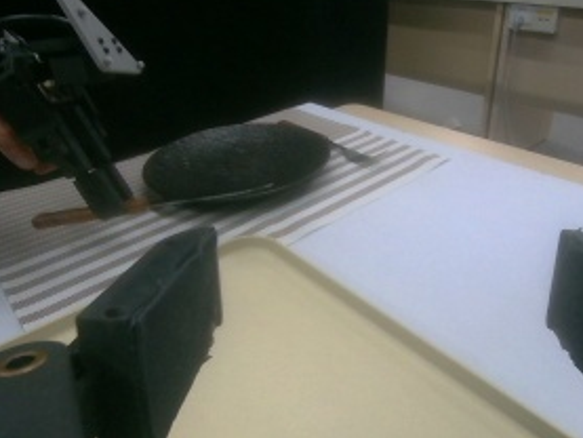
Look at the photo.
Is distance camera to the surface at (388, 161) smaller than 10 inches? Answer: No
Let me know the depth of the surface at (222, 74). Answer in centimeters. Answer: It's about 86.1 centimeters away.
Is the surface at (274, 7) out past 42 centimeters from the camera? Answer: Yes
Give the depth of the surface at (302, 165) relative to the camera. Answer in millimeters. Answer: It's about 520 millimeters away.
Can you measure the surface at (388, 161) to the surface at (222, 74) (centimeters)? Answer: That's roughly 44.0 centimeters.
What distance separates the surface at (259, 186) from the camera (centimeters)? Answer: Maybe 49.5 centimeters.
